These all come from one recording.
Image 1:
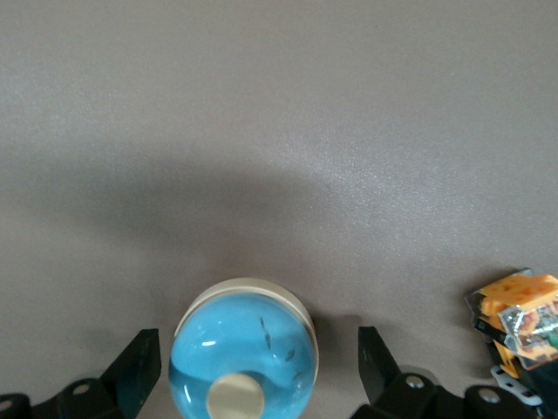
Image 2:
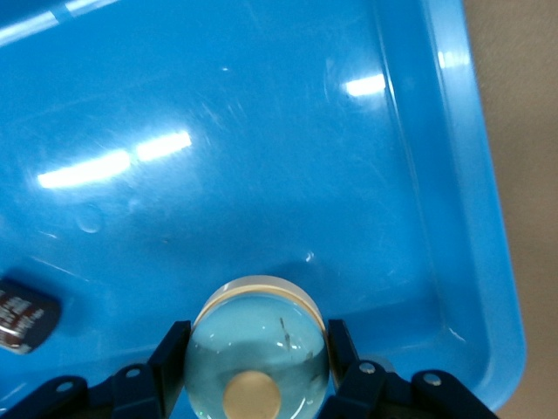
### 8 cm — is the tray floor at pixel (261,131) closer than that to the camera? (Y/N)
N

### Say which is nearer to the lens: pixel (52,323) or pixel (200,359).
pixel (200,359)

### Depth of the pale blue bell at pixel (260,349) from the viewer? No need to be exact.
12 cm

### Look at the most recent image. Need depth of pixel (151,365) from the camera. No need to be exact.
12 cm

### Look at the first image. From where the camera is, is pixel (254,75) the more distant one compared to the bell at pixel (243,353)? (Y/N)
Y

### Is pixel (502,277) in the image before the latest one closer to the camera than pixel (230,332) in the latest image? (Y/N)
N

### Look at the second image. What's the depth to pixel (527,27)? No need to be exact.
15 cm

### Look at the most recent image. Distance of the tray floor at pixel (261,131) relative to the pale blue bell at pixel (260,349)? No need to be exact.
10 cm

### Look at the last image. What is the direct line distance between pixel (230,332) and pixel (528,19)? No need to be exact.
18 cm

